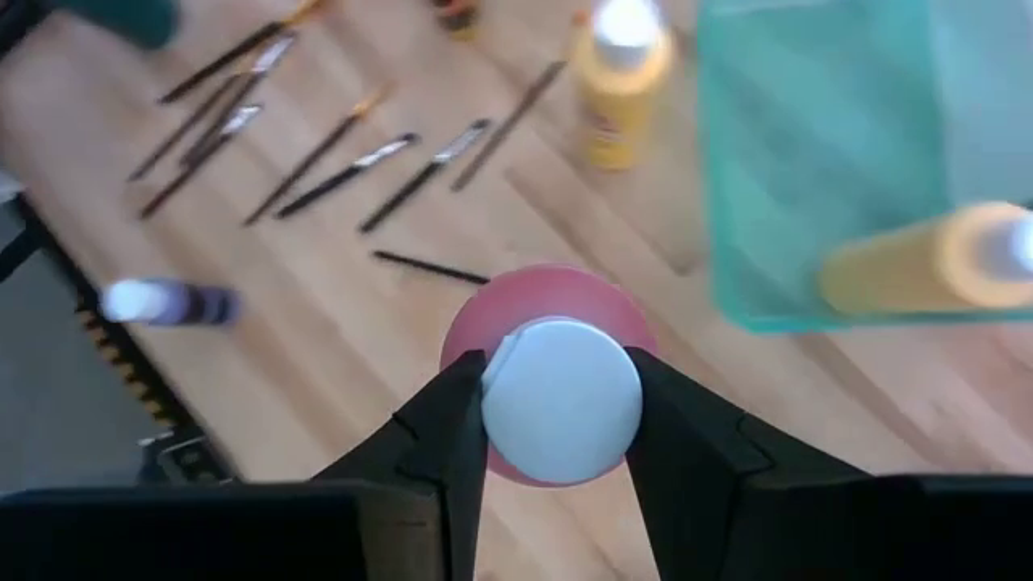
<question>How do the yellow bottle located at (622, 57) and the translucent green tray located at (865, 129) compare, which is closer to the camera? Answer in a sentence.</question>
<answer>Of the yellow bottle located at (622, 57) and the translucent green tray located at (865, 129), the lower depth value goes to the yellow bottle.</answer>
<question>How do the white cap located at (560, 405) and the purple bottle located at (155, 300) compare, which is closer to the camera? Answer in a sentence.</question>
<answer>Of the white cap located at (560, 405) and the purple bottle located at (155, 300), the lower depth value goes to the white cap.</answer>
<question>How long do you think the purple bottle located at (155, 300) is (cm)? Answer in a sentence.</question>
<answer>The longest visible dimension of the purple bottle located at (155, 300) is 9.8 cm.</answer>
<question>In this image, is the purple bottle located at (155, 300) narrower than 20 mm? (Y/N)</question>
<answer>N</answer>
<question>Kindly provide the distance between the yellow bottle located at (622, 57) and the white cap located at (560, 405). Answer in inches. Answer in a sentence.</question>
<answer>A straight line from the yellow bottle located at (622, 57) to the white cap located at (560, 405) would be 8.4 in long.</answer>
